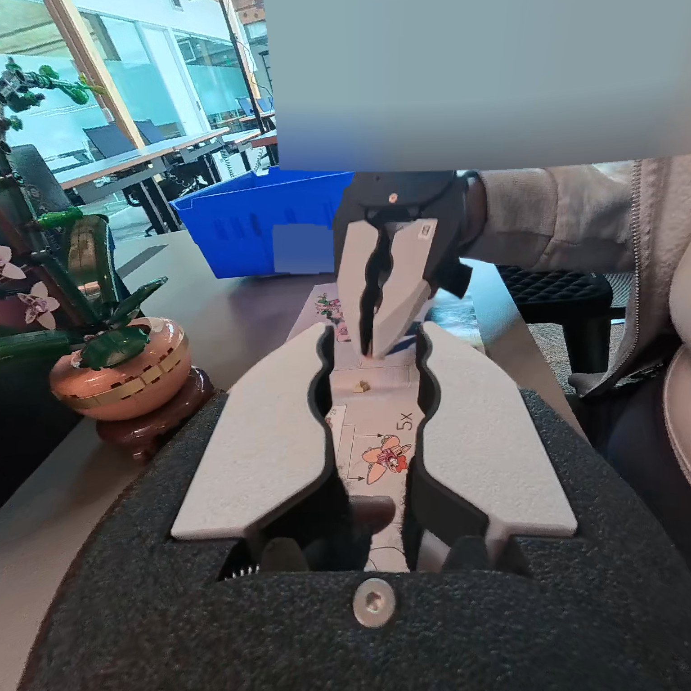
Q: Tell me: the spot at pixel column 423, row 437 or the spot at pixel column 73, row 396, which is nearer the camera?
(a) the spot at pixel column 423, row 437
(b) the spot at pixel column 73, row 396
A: a
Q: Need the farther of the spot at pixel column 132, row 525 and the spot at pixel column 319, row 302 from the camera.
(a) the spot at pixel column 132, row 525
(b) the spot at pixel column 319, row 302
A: b
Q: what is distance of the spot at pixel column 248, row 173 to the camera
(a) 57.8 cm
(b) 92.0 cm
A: a
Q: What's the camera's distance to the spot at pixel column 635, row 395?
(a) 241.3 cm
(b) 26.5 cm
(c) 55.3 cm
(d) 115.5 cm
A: b
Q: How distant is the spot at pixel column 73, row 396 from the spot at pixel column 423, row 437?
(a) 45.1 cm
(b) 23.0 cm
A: b
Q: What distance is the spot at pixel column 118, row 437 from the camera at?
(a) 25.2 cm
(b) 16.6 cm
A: a
